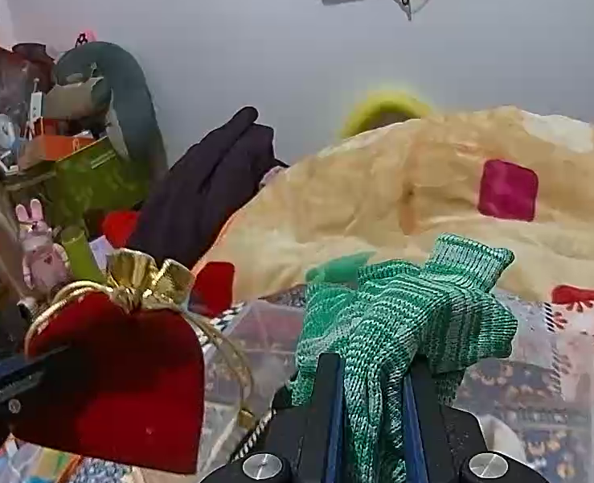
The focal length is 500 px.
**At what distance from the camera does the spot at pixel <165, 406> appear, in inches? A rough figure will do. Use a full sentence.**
Seen from the camera, the spot at pixel <165, 406> lies at a depth of 7 in.

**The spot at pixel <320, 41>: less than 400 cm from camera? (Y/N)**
Y

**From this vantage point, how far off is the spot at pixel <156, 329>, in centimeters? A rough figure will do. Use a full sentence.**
Along the camera's viewing axis, the spot at pixel <156, 329> is 19 cm out.

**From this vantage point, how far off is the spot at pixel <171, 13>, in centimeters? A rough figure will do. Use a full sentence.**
The spot at pixel <171, 13> appears at a camera distance of 165 cm.

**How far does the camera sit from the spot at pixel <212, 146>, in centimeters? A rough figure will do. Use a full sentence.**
The spot at pixel <212, 146> is at a depth of 105 cm.

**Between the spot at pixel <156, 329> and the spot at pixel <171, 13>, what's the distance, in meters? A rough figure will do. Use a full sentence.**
The segment joining the spot at pixel <156, 329> and the spot at pixel <171, 13> has a length of 1.75 m.

